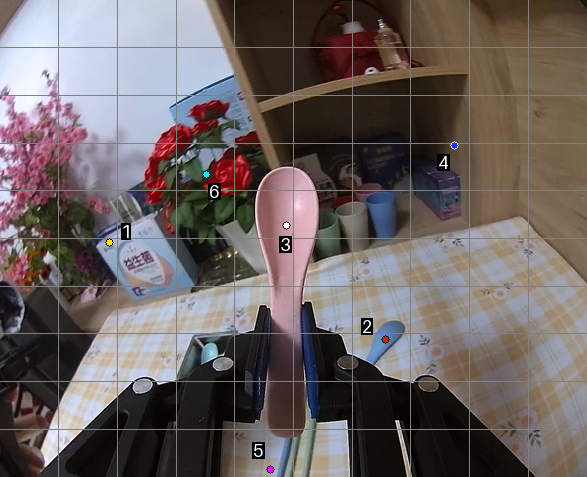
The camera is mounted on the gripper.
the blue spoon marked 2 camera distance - 33.6 cm
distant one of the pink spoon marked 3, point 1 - Point 1
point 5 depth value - 22.2 cm
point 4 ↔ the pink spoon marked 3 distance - 58.0 cm
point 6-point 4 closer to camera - Point 6
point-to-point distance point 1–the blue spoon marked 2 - 76.5 cm
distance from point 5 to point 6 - 45.2 cm
